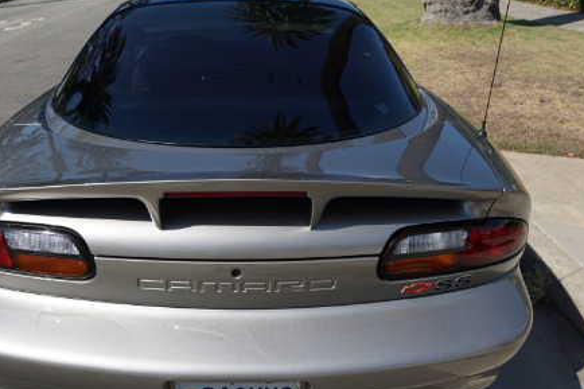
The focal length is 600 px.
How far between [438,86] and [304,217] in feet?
19.7

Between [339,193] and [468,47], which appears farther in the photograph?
[468,47]

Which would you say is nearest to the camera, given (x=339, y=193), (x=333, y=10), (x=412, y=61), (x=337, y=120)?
(x=339, y=193)

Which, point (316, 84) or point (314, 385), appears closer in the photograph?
point (314, 385)

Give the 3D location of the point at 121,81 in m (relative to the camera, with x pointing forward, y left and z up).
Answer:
(2.44, 0.71, 0.47)

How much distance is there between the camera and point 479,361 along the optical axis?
75.5 inches

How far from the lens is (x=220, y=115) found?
2.18m

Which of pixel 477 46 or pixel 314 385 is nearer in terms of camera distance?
pixel 314 385

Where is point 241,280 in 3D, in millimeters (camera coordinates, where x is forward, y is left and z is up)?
(1781, 152, -258)

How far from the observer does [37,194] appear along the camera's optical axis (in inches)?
69.8

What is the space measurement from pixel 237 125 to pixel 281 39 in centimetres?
71

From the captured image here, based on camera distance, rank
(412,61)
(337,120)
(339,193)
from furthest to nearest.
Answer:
(412,61) > (337,120) > (339,193)

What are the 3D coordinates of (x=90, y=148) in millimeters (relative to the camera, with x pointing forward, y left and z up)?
(2007, 690, 157)

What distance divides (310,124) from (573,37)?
10091mm

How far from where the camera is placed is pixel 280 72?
2445mm

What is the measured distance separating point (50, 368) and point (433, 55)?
831cm

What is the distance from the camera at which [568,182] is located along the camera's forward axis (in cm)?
459

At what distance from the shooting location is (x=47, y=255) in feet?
5.93

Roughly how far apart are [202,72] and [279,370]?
1.28 m

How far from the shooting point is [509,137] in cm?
561

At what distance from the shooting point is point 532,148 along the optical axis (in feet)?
17.5

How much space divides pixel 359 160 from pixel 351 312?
18.9 inches

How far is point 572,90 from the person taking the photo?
7.35m
